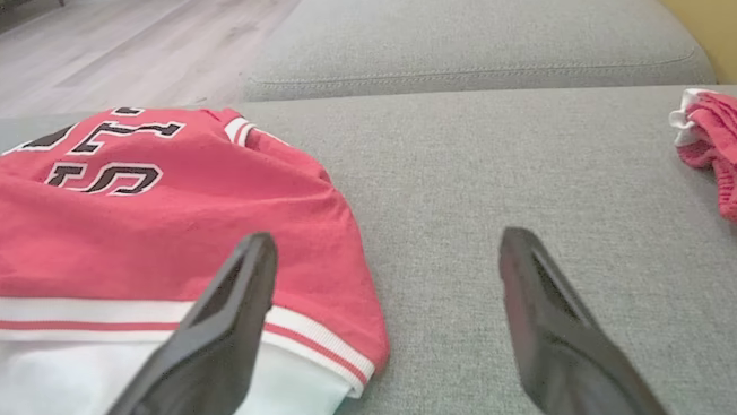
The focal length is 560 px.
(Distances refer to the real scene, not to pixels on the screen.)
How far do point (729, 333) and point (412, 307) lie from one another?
12.7cm

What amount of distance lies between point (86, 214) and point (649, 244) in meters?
0.258

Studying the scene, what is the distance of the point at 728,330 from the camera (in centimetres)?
21.6

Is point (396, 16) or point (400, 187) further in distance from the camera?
point (396, 16)

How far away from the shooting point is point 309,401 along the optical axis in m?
0.205

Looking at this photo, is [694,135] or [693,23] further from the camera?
[693,23]

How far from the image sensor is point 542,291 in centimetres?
8.8

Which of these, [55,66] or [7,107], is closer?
[7,107]

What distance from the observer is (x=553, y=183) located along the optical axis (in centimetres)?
30.9

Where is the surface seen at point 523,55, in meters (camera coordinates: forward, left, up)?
(0.603, -0.170, 0.166)

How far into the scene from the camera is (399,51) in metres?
0.637

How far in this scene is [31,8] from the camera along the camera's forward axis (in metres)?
2.965

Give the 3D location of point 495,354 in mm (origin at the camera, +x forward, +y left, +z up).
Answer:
(218, -50, -58)

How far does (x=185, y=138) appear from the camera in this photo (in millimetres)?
274

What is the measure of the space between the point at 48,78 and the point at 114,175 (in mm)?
1920

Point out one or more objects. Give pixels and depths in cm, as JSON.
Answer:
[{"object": "garment", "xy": [84, 238], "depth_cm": 24.2}]

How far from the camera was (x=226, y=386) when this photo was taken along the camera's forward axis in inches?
3.26

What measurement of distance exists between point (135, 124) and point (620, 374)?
0.934 ft
